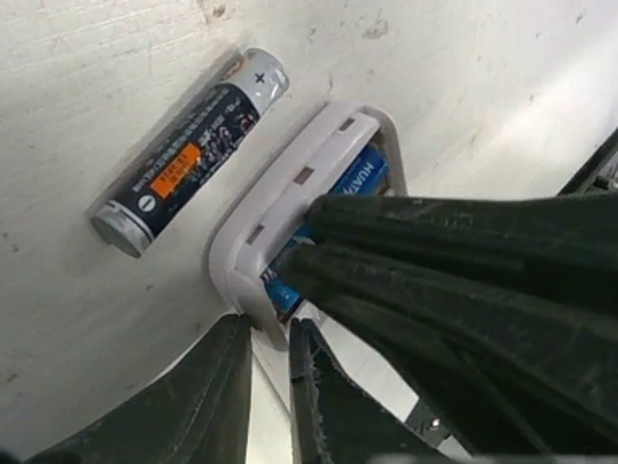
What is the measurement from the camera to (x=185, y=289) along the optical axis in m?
0.141

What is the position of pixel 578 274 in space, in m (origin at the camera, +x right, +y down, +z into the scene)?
(0.043, 0.007, 0.111)

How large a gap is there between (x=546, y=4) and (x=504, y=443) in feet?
0.635

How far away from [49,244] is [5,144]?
0.063ft

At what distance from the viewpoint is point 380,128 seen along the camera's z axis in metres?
0.161

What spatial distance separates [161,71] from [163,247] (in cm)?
3.4

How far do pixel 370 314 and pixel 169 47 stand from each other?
0.056 metres

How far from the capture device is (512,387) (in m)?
0.104

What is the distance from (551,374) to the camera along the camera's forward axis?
9.8cm

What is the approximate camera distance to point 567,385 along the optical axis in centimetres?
9.6

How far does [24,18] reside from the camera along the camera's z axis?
0.290ft

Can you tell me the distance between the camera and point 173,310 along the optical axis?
5.52 inches

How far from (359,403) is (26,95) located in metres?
0.061

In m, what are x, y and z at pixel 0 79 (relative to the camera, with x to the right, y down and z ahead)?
(-0.040, -0.020, 0.089)

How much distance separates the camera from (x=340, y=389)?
0.099 m

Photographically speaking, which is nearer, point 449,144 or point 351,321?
point 351,321

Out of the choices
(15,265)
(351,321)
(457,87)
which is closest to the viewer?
(15,265)

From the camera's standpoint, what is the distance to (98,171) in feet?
0.358

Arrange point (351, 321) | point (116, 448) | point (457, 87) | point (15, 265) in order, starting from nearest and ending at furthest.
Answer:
point (116, 448)
point (15, 265)
point (351, 321)
point (457, 87)

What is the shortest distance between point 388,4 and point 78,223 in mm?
92

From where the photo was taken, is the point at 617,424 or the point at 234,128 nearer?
the point at 617,424

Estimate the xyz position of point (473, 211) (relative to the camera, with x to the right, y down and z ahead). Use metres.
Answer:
(0.028, -0.003, 0.120)

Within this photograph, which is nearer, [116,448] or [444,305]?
[116,448]
